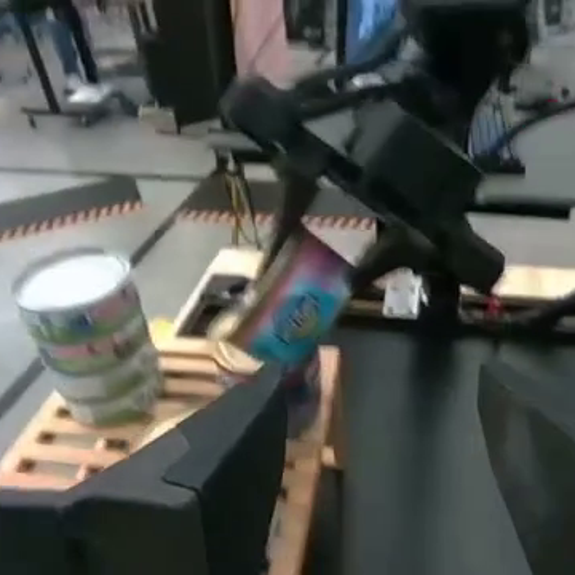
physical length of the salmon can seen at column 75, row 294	149 mm
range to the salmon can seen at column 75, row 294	380 mm
